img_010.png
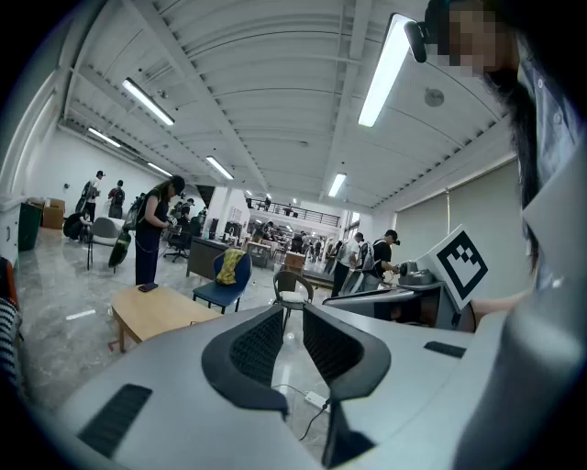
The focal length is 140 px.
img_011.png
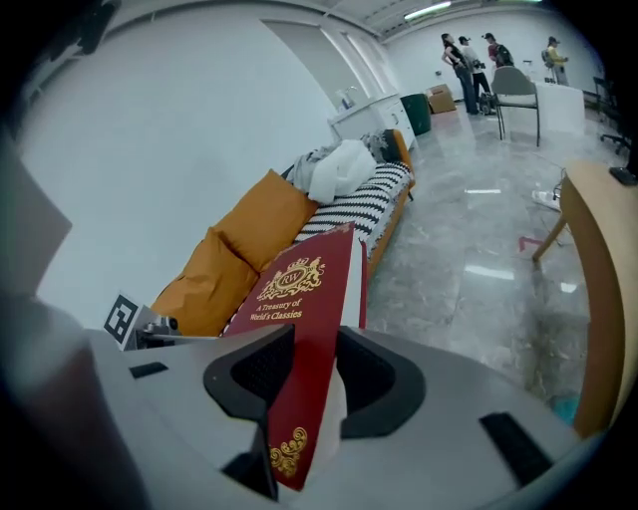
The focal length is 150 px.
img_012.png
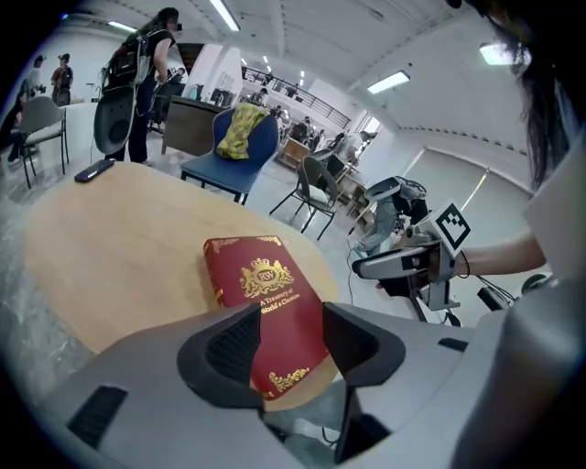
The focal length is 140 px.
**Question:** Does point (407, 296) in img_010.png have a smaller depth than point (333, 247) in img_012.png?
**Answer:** Yes.

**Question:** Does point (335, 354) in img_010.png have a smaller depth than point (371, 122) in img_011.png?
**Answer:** Yes.

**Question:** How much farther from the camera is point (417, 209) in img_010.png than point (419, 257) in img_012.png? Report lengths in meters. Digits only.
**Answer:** 2.44

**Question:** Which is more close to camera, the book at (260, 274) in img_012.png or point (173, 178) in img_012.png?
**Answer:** book at (260, 274) in img_012.png

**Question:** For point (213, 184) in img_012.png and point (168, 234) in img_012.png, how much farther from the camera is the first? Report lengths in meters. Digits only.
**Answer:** 0.34

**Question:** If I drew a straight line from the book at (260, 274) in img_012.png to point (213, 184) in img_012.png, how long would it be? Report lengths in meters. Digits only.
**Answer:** 0.57

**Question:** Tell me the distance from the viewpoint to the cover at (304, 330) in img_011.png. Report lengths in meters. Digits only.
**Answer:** 0.11

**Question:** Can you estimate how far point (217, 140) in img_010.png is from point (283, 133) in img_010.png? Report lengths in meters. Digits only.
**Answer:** 1.66

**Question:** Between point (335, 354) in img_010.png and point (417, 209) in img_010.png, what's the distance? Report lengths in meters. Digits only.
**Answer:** 3.93

